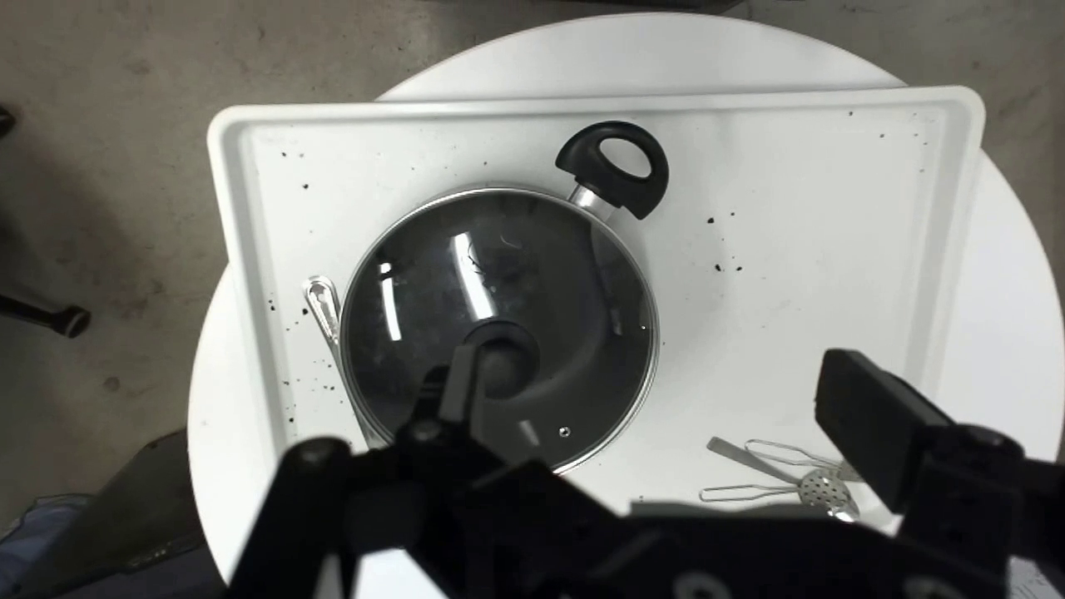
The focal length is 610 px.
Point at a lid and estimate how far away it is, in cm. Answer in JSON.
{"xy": [501, 271], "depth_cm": 54.3}
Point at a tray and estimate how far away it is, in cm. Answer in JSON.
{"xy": [796, 244], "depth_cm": 57.0}
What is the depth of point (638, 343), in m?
0.492
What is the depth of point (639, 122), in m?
0.525
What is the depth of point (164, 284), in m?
1.368
